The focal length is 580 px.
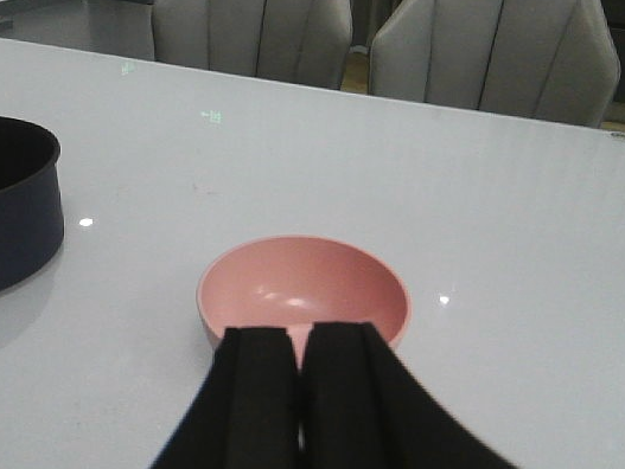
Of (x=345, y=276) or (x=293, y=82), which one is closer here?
(x=345, y=276)

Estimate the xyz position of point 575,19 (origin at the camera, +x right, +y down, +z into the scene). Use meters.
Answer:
(0.507, -0.416, 1.145)

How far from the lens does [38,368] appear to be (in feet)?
1.224

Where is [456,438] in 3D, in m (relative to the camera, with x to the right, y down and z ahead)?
(0.019, 0.028, 0.082)

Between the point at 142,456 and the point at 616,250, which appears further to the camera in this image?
the point at 616,250

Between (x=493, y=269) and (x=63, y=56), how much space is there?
0.796 m

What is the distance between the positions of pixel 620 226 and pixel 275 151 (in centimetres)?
37.6

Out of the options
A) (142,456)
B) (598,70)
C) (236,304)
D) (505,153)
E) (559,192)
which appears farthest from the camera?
(598,70)

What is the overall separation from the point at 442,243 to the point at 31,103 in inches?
22.74

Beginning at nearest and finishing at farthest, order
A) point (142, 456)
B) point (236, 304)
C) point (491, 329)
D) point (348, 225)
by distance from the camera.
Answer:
1. point (142, 456)
2. point (236, 304)
3. point (491, 329)
4. point (348, 225)

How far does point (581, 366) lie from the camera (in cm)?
42.4

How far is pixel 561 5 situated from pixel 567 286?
0.869 meters

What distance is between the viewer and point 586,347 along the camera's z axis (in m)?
0.442

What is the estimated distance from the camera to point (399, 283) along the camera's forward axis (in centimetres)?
38.4

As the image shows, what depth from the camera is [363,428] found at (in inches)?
3.51

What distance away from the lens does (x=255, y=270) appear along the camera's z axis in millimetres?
416

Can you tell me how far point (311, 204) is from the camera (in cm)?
59.3

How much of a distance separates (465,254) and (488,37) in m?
0.861

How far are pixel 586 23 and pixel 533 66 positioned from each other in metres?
0.121

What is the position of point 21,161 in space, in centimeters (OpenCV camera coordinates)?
(-26.5, -6.6, 52.2)

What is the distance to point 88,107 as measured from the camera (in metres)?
0.773

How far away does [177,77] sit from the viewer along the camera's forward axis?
911 mm

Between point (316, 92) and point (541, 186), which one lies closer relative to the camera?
point (541, 186)
